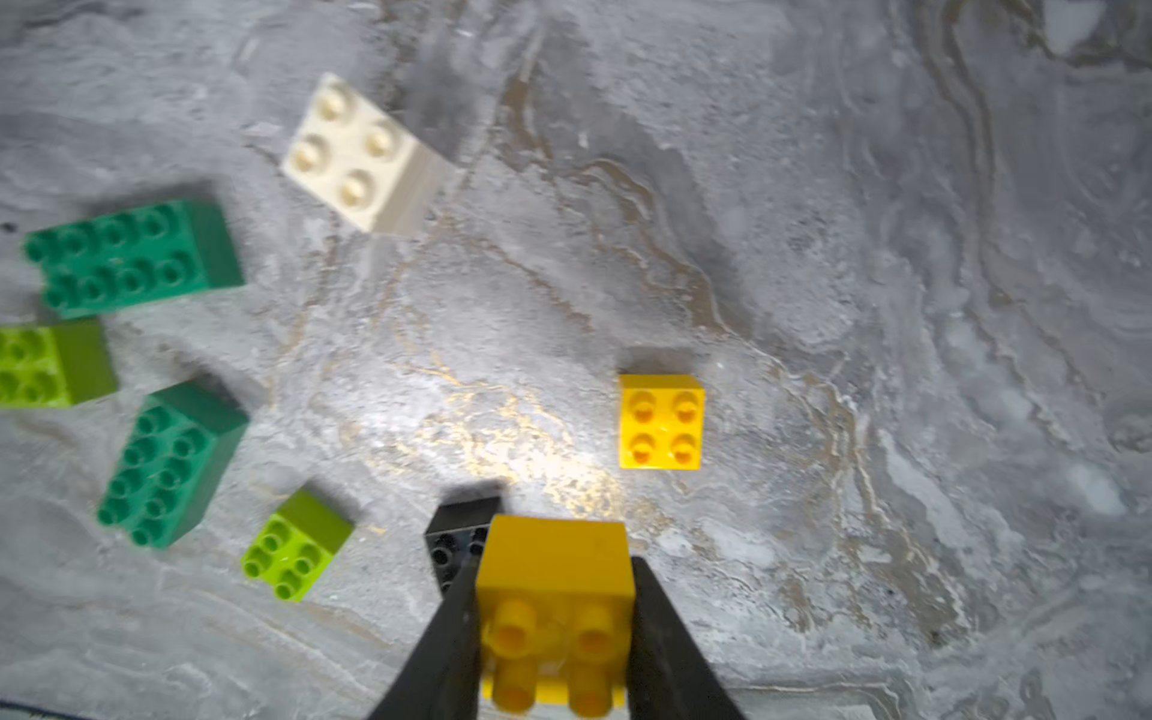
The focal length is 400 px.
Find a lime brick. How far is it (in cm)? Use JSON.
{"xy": [297, 543], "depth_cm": 17.5}
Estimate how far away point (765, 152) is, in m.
0.154
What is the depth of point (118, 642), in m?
0.212
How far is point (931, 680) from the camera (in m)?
0.202
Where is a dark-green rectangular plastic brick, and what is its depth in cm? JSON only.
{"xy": [186, 431], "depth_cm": 16.5}
